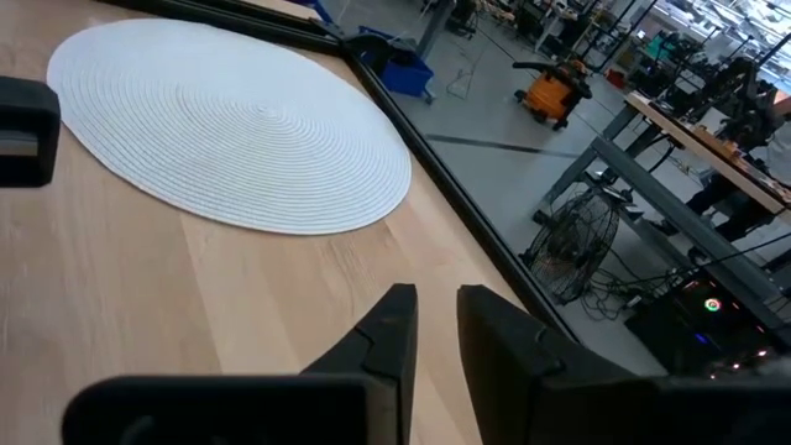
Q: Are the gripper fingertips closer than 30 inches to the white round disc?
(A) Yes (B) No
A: (A) Yes
